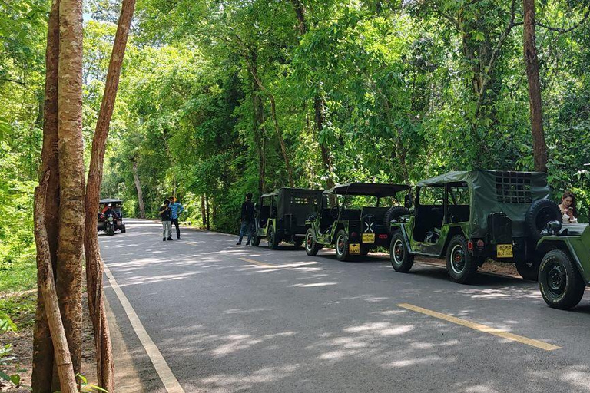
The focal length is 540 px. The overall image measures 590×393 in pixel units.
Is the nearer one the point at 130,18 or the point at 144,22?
the point at 130,18

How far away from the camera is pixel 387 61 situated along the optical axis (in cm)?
2005

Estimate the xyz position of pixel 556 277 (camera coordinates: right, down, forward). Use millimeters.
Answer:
(3939, 1220, 8164)

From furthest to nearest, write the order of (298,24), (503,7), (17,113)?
(17,113)
(298,24)
(503,7)

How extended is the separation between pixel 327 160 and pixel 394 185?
8.19 m

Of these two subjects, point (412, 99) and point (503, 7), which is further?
point (412, 99)

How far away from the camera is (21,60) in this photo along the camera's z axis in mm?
20672

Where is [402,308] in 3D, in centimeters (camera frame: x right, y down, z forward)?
(161, 169, 814)

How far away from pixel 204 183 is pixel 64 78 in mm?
30943

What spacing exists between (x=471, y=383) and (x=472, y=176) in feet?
22.1

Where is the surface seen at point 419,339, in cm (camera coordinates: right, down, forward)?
(145, 166, 629)

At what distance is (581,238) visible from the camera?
7746 mm

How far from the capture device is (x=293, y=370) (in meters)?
5.38

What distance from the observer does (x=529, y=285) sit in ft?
34.1

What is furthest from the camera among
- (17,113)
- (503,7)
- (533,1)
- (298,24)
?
(17,113)

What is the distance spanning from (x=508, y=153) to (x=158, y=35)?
19.1 metres

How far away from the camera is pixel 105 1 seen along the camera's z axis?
2975 centimetres

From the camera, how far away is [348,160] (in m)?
23.6

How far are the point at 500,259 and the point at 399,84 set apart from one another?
858 centimetres

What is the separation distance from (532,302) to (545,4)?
939 cm

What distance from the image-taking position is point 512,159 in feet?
49.9

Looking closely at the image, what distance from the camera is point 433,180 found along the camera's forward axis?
38.9 feet

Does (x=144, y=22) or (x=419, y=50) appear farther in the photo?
(x=144, y=22)
